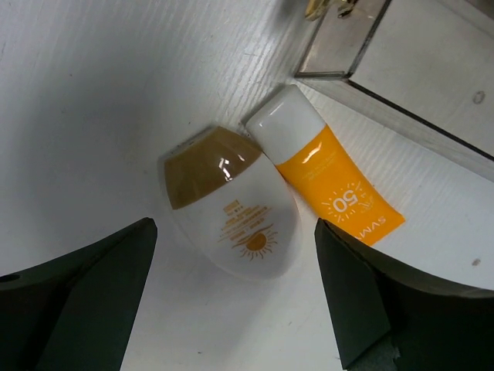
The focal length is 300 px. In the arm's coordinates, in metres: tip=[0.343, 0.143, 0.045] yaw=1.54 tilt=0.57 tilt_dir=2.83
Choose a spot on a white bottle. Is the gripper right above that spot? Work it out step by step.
White bottle: at (232, 201)
Where the gripper would land: (232, 216)
Gap right in the image ~ 0.000 m
Gap up in the image ~ 0.008 m
Image right, in the arm's axes = (cos(yaw), sin(yaw)) = (cos(1.54), sin(1.54)) = (0.031, 1.000)
Image up, in the arm's axes = (-sin(yaw), cos(yaw)) = (-1.000, 0.031)
Move = gap right * image right + gap up * image up = 0.000 * (0.031, 1.000) + 0.008 * (-1.000, 0.031) = (-0.008, 0.000) m
Goal = tip + move = (0.343, 0.143) + (-0.008, 0.000) = (0.335, 0.143) m
Length of the move = sqrt((-0.008)**2 + 0.000**2) = 0.008 m
Lined up (within 0.02 m)? 0.008 < 0.02, so yes
